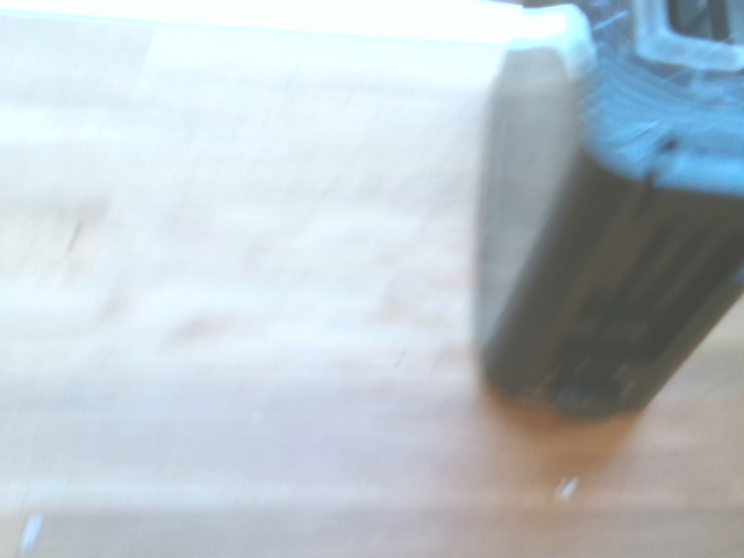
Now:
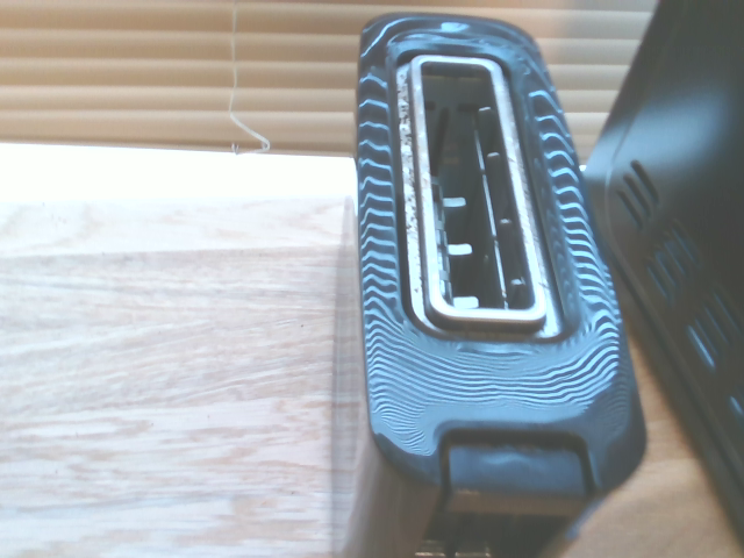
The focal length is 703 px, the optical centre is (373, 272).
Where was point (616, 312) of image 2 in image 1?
out of view
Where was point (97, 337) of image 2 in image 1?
[257, 153]
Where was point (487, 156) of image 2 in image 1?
out of view
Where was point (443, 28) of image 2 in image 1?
out of view
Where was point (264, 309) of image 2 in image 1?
[409, 142]
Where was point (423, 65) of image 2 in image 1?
out of view
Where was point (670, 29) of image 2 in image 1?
out of view
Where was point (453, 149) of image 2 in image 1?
out of view
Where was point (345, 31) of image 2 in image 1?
out of view
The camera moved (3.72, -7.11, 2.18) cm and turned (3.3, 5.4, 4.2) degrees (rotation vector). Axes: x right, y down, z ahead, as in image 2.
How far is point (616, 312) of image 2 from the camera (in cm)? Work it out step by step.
Match in image 1: out of view, so can't triangulate
Depth by eye ≈ 21.7 cm
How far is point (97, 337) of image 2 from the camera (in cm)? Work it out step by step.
Match in image 1: (257, 153)
Lens distortion: small
Corrected for the turn = (257, 153) rotated by (-3.3, -5.4, -4.2) degrees = (182, 204)
Parallax in y = 204 - 337 = -133 px
Pixels from centre = 204 - 272 = -68 px
Depth = (focal length * move down - pixels from centre * move ahead) / parallax = (703 * (-7.11) - (-68) * 2.18) / (-133) = (-4998.33 - (-148.24)) / (-133) = -4850.09 / (-133) = 36.5 cm
